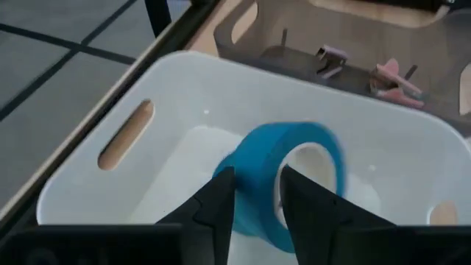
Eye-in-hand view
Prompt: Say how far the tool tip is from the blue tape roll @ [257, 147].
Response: Approximately 0.6 in.

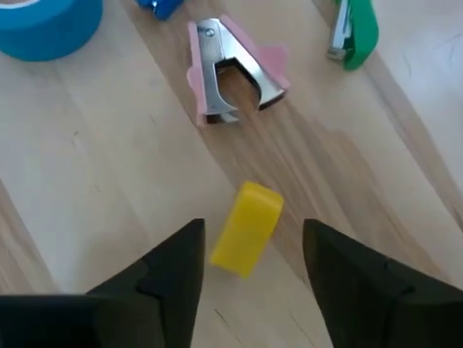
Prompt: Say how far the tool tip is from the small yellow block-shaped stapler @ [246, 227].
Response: Approximately 0.6 in.

